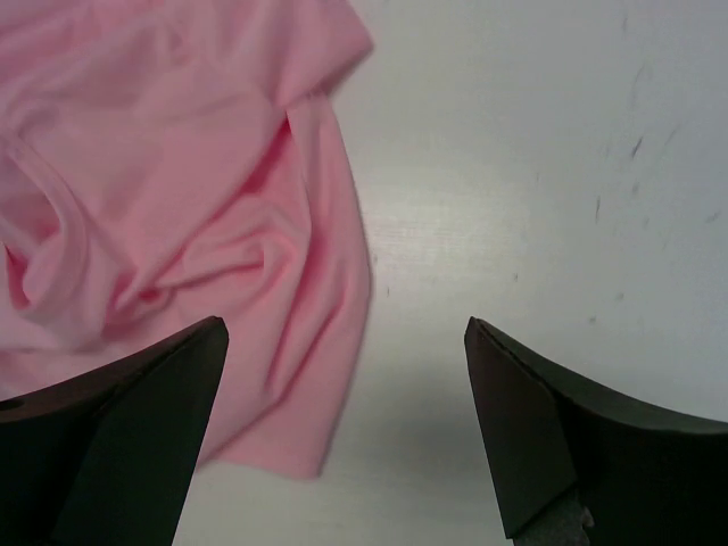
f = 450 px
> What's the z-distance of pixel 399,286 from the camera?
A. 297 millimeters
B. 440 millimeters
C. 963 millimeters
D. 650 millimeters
A.
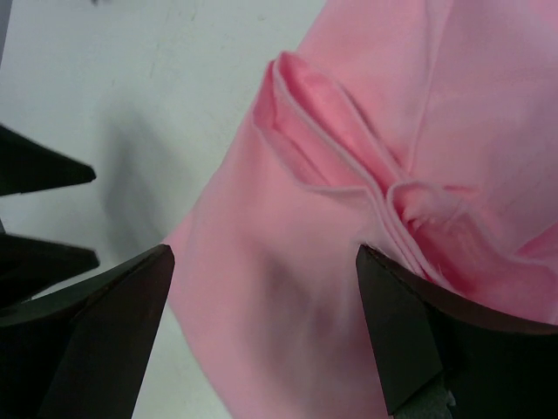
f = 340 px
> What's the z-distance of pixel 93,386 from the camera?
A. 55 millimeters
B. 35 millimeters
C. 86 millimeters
C.
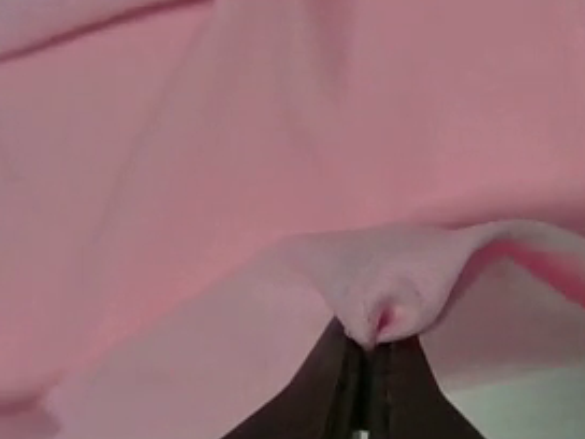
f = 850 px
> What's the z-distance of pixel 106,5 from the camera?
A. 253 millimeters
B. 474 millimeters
A.
